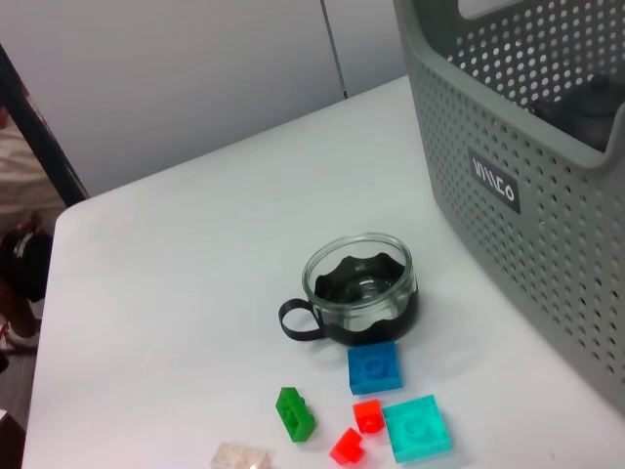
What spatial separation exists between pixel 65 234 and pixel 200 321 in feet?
0.88

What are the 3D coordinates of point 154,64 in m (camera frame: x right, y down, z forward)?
(-0.209, -0.220, 0.760)

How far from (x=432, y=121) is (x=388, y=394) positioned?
0.19 meters

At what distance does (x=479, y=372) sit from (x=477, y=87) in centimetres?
16.9

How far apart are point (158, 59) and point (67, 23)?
0.11 meters

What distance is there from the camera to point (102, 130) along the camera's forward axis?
797 millimetres

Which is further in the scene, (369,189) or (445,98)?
(369,189)

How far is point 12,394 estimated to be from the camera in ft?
5.27

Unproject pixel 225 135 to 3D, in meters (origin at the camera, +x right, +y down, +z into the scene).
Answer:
(-0.131, -0.143, 0.827)

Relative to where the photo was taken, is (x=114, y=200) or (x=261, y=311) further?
(x=114, y=200)

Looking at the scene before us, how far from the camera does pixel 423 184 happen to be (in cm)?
53.4

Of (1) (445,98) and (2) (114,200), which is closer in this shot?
(1) (445,98)

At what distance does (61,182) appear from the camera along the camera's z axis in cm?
115.5

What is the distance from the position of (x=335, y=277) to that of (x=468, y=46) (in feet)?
0.70

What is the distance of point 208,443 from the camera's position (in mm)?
376

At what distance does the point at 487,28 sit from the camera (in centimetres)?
47.0

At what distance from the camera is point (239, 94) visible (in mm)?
801

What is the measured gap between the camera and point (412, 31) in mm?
373

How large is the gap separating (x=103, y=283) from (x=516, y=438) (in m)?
0.39

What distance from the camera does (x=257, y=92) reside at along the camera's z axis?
0.80 meters

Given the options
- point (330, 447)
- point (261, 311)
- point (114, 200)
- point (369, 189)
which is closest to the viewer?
point (330, 447)

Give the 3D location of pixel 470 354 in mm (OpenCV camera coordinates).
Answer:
(95, 73, 373)

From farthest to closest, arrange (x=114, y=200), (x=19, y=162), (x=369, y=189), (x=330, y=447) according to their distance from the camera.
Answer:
(x=19, y=162), (x=114, y=200), (x=369, y=189), (x=330, y=447)
